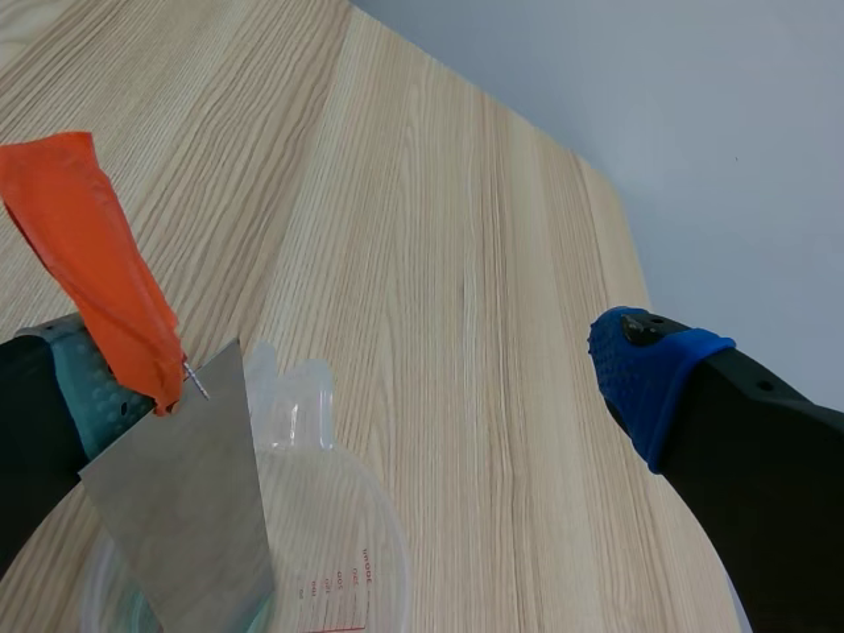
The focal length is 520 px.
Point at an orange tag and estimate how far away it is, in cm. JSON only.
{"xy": [60, 198], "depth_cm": 7.8}
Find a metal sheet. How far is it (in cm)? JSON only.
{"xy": [174, 488], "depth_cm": 11.2}
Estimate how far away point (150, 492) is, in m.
0.105
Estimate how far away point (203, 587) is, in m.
0.150
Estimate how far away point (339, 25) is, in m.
0.495
